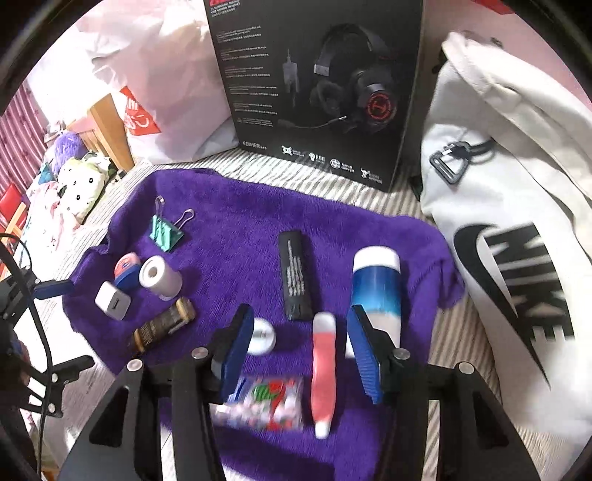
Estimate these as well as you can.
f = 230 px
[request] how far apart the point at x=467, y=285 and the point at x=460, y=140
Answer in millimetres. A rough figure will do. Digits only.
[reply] 121
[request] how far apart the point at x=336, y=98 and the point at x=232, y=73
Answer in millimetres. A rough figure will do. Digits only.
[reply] 125
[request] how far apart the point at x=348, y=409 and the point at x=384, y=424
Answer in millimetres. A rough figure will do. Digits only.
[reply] 29
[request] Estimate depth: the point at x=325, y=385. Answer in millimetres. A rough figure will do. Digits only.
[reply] 129
